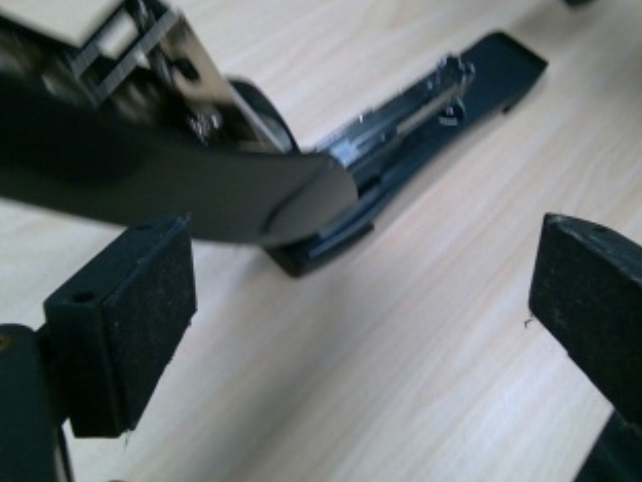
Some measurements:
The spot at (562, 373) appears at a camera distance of 20.9 cm.
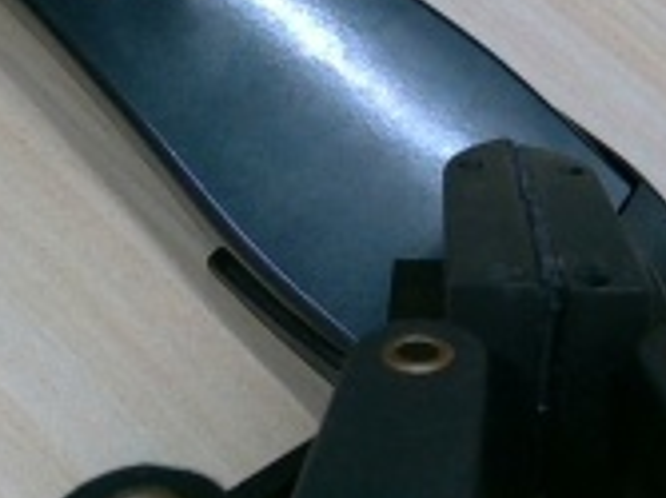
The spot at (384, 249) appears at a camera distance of 11.1 cm.
